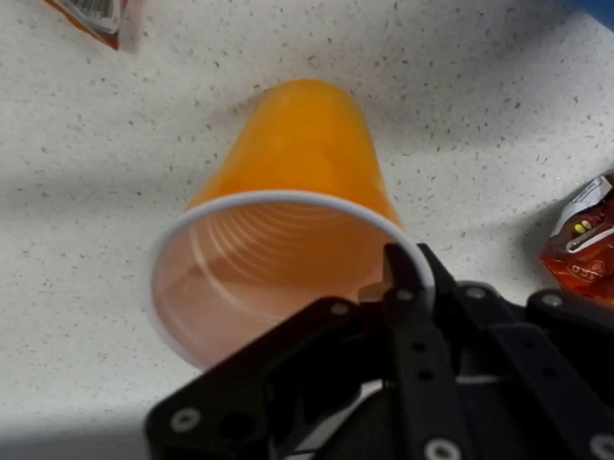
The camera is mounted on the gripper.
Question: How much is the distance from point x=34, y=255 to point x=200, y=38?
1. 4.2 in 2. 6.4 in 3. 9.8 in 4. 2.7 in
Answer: 2

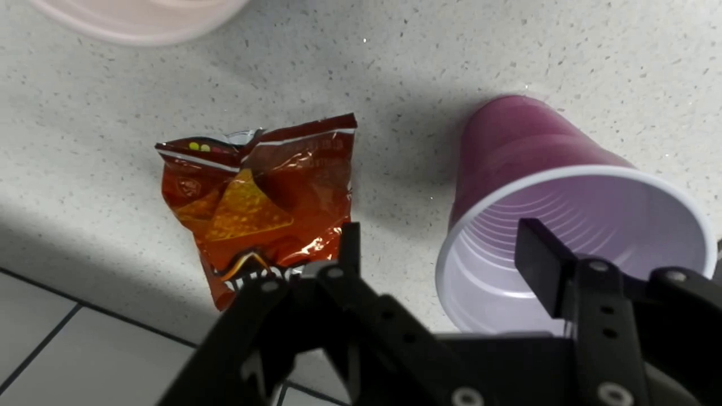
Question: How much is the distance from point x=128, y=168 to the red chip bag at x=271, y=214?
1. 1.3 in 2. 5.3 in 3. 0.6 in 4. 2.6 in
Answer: 2

